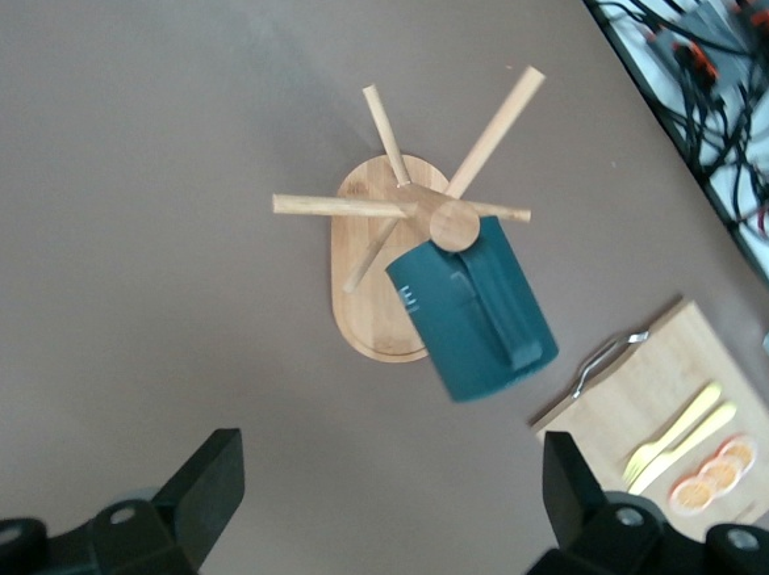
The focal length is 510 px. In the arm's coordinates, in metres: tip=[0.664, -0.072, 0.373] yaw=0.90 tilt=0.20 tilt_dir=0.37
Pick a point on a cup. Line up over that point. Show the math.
Cup: at (469, 309)
Going straight down, the gripper lands at: (351, 264)
Offset right in the picture ~ 0.056 m
Offset up in the picture ~ 0.016 m (measured in the arm's xy plane; from this camera angle, the point appears below the landing spot)
Picture right, in the arm's axes = (cos(yaw), sin(yaw)) = (cos(0.90), sin(0.90)) = (0.622, 0.783)
Picture up, in the arm's axes = (-sin(yaw), cos(yaw)) = (-0.783, 0.622)
Move = offset right * picture right + offset up * picture up = 0.056 * (0.622, 0.783) + 0.016 * (-0.783, 0.622) = (0.022, 0.054) m
Goal = tip + move = (0.664, -0.072) + (0.022, 0.054) = (0.686, -0.018) m
Distance to move = sqrt(0.022**2 + 0.054**2) = 0.058 m
Lined up before moving (within 0.02 m)? 0.058 >= 0.02, so no
